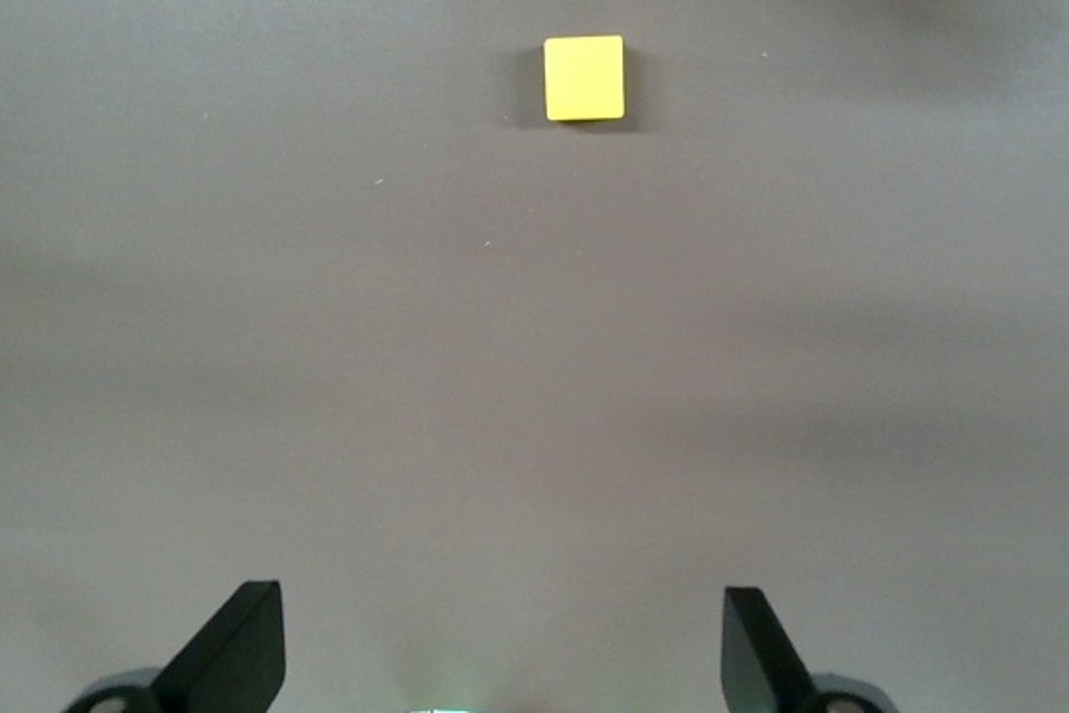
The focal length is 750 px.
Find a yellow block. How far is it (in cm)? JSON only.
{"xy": [582, 64], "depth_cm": 46.9}
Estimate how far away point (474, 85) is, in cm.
51.6
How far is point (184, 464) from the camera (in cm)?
60.7
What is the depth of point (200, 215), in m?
0.548
